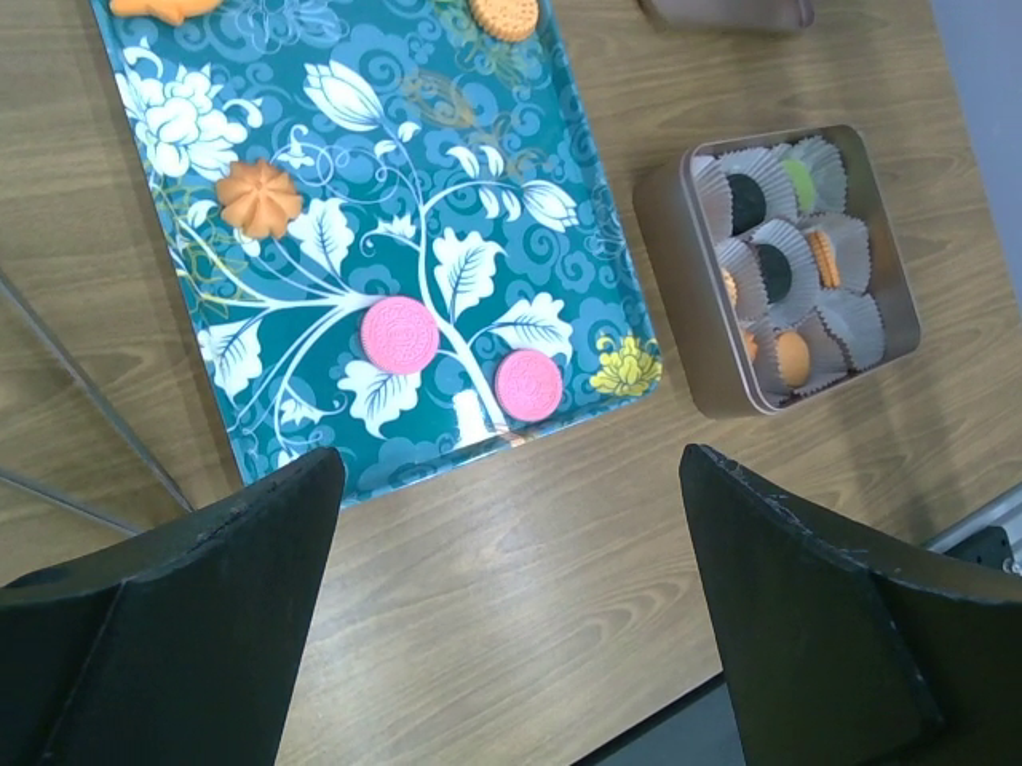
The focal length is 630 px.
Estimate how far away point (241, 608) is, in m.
0.097
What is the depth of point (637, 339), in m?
0.422
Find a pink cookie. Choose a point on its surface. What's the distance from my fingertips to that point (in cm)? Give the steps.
Where the fingertips would meet: pixel (508, 462), depth ≈ 14.9 cm
Pink cookie: pixel (400, 334), depth ≈ 35.1 cm
Forward = object depth - fingertip depth = 35.1 - 14.9 = 20.2 cm
Right of the fingertips ≈ -6.4 cm
Down from the fingertips ≈ -4.8 cm
Total distance = √(forward² + right² + down²) = √(20.2² + (-6.4)² + (-4.8)²) = 21.7 cm
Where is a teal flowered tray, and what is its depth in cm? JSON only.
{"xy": [435, 144], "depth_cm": 37.9}
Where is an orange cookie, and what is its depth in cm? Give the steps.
Pixel: (261, 200)
Edge pixels: (235, 227), (280, 169)
Apparent size = √((280 - 235)² + (227 - 169)²) = 73 px
Real size ≈ 3.9 cm
Depth = focal length × real size / apparent size = 630 × 3.9 / 73 = 33.7 cm
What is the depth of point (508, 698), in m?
0.364
